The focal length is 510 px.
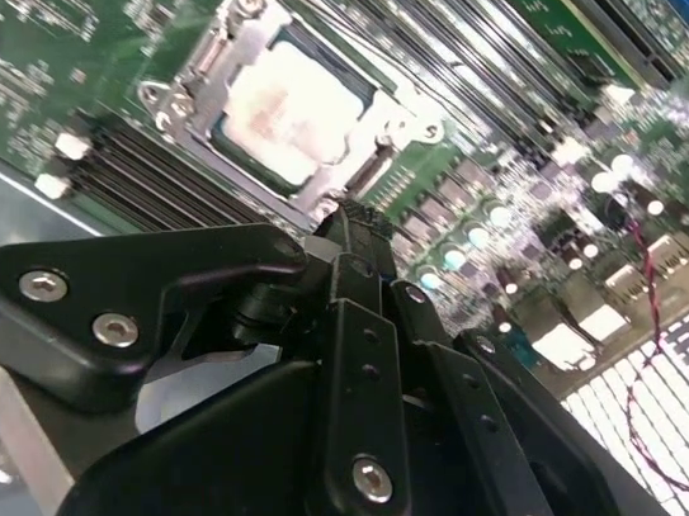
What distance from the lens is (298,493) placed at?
0.063 meters

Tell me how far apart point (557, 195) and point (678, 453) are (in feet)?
0.340

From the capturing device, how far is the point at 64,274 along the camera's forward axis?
72mm

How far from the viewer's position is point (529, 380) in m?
0.112

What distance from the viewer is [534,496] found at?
0.073m

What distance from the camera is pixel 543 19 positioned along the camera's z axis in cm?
16.5

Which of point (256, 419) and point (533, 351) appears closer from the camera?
point (256, 419)

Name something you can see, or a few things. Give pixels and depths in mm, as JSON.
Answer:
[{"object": "cpu cover", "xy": [223, 53], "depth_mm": 177}]

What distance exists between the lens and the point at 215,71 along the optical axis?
0.180m

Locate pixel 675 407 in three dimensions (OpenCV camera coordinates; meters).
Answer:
(0.119, 0.054, 0.185)

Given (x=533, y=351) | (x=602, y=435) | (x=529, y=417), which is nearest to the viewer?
(x=529, y=417)

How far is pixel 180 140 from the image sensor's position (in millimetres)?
197

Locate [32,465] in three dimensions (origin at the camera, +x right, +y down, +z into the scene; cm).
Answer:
(-4.1, 2.7, 6.3)

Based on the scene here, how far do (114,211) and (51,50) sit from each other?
0.217 feet

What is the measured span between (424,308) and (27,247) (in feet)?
0.277

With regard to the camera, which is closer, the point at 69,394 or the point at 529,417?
the point at 69,394

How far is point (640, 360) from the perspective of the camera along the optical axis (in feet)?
0.674

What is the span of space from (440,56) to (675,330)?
5.48 inches
